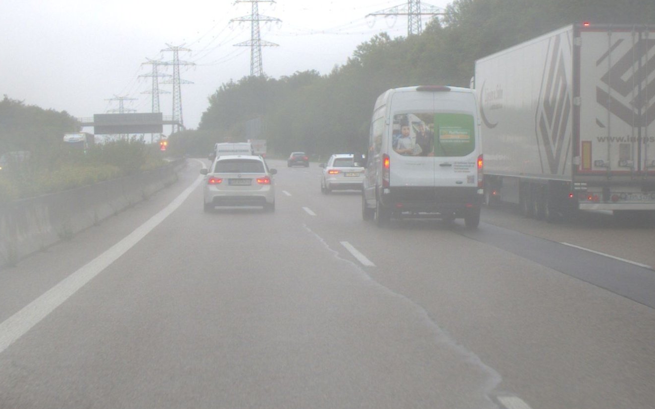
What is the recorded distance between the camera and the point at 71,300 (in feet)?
56.4

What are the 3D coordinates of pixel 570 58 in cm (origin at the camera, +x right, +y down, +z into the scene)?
(458, -274, 3206)

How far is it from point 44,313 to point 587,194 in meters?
17.9

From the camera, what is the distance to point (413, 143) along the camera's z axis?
31408mm

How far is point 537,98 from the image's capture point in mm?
32173

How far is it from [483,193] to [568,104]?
466 cm

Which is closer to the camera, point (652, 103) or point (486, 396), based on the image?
point (486, 396)

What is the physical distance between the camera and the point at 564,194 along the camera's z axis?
1267 inches

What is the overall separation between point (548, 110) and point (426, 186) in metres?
2.82

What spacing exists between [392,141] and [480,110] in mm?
1742

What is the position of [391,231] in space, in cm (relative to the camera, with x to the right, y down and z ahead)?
(119, 50, 3151)

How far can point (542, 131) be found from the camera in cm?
3230

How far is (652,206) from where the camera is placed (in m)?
32.1

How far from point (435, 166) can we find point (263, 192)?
357 inches

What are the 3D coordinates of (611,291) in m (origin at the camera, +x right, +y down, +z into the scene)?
(5.35, 1.63, 32.27)

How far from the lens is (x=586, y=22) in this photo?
32041 millimetres

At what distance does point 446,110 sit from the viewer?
3141 cm

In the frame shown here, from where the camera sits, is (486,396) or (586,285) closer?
(486,396)

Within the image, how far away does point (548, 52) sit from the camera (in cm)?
3218

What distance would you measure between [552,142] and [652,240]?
102 inches
